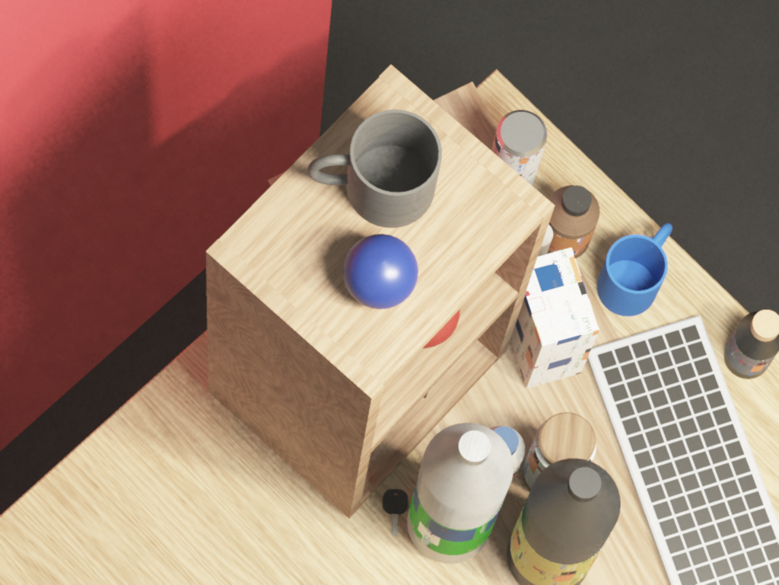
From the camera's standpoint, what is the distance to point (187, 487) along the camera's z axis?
294.4 cm

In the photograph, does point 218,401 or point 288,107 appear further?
point 288,107

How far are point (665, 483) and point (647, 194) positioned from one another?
1.074 metres

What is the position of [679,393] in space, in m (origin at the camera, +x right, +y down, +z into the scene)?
(0.306, 0.106, 2.987)

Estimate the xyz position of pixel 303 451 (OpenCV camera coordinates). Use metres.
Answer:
(-0.087, 0.160, 2.862)

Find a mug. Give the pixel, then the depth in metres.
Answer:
(387, 168), 2.567 metres

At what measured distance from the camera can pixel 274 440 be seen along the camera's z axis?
2922mm

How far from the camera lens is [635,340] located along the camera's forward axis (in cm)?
300.6

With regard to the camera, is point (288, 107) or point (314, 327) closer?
point (314, 327)

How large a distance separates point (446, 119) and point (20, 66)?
0.459 metres

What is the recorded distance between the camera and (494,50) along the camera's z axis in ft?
13.214

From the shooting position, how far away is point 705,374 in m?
2.999

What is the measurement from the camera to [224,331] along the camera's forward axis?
8.915 feet

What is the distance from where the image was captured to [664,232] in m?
2.985

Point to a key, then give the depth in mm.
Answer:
(395, 506), 2947 mm

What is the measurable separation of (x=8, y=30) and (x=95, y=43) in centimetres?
21.7

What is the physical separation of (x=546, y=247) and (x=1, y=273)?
26.06 inches

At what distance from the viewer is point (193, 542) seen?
2.927 meters

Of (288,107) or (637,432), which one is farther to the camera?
(288,107)
